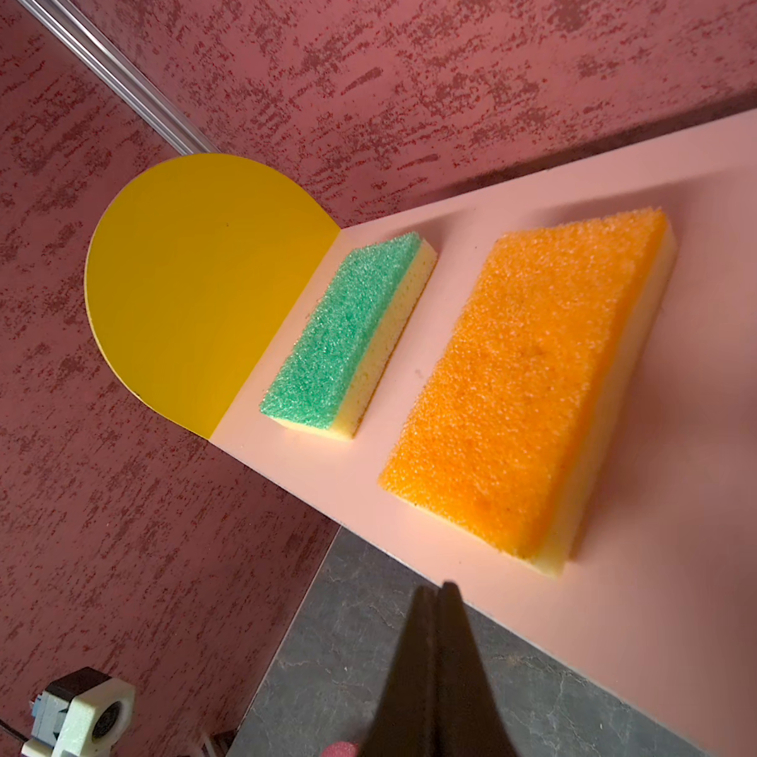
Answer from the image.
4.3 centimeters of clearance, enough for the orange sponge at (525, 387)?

no

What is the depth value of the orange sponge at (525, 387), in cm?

It's 14.0 centimeters away.

